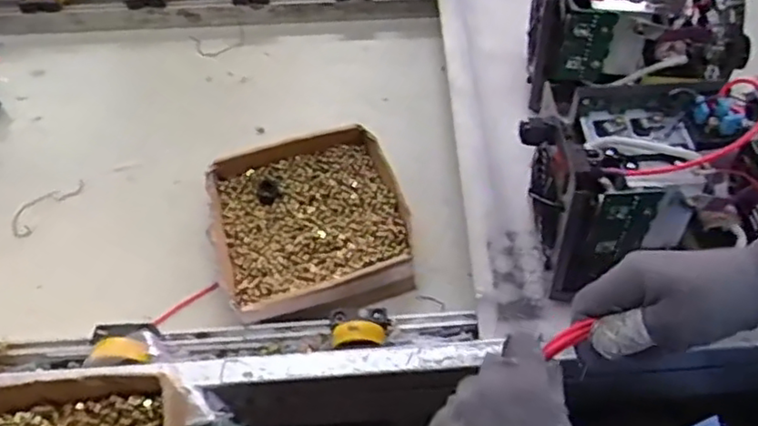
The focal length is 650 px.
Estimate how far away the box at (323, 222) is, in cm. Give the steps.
Edges: (212, 246), (406, 202)
Real span ≈ 21.6 cm
Apparent span = √((406 - 212)² + (246 - 202)²) = 199 px
Depth = focal length · real span / apparent span = 650 · 21.6 / 199 = 70.6 cm
